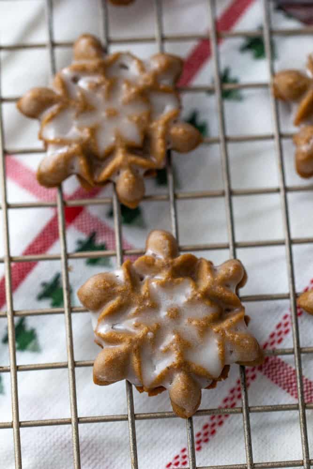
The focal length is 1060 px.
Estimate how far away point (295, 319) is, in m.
0.295
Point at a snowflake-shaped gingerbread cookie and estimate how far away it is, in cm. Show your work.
Pixel: (169, 323)
Endpoints: (79, 289), (261, 357)
Span in pixels = sqrt((261 - 79)^2 + (357 - 289)^2) = 194 px
Physical span: about 5.2 cm
Depth = focal length * physical span / span in pixels = 1060 * 5.2 / 194 = 28.4 cm
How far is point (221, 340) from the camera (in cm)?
28.3
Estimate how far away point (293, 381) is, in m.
0.300
